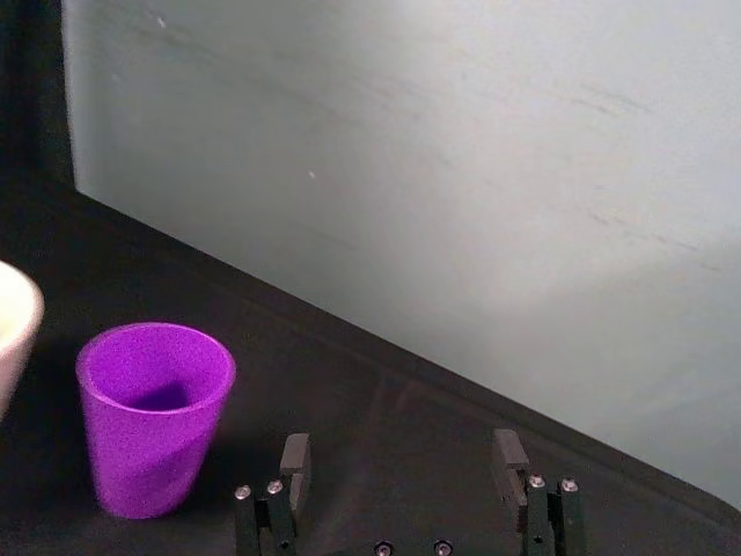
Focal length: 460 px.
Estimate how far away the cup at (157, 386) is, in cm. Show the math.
Real size ≈ 9.7 cm
Endpoints: (148, 322), (176, 506)
Apparent size = sqrt((176 - 148)^2 + (506 - 322)^2) = 186 px
Distance = focal length * real size / apparent size = 460 * 9.7 / 186 = 24.0 cm
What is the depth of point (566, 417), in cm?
73.7
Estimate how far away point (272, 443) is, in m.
0.300
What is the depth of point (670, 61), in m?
0.535
